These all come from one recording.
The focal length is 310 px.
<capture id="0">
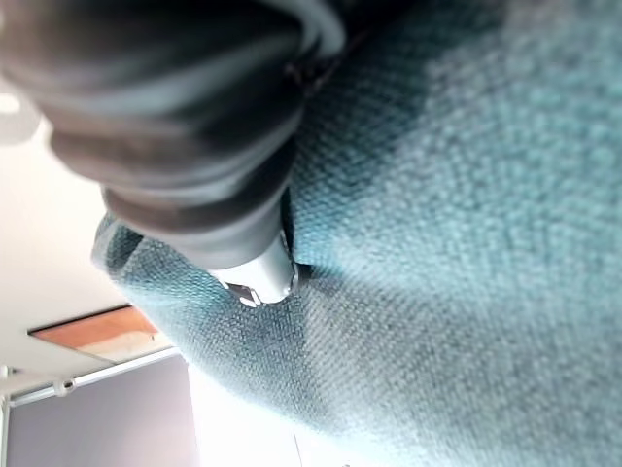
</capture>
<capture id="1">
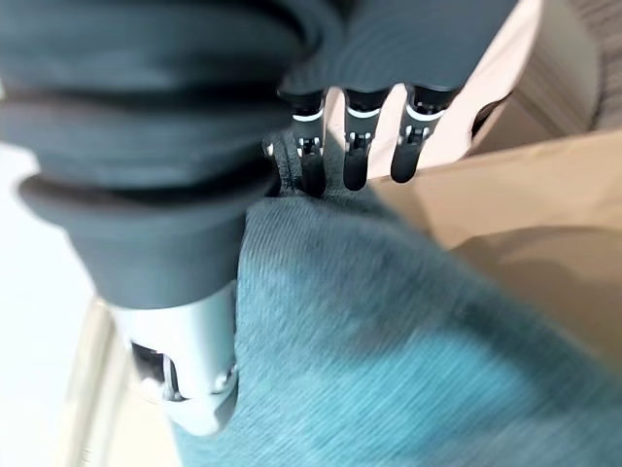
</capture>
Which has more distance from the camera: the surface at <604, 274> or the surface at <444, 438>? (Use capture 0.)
the surface at <444, 438>
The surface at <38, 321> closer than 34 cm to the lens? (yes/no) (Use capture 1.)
no
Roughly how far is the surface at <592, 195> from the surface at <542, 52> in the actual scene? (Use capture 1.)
37.3 cm
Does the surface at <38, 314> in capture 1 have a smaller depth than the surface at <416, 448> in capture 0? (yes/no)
no
